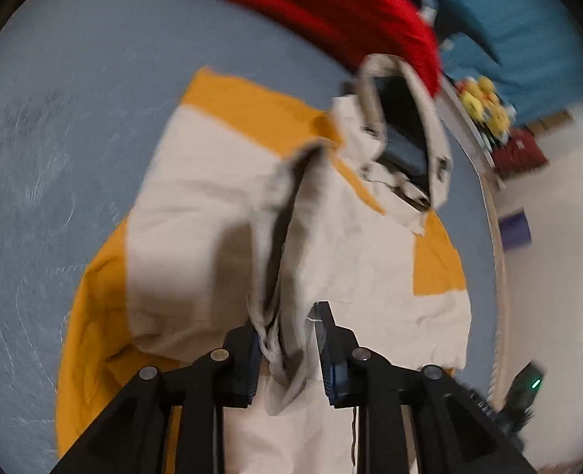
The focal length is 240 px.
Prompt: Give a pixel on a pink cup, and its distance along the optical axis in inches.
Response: not in view

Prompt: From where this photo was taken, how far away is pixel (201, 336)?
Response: ~5.7 inches

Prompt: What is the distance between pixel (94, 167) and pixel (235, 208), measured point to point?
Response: ~5.4 inches

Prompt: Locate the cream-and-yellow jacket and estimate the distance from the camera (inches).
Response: (222, 199), 7.2 inches

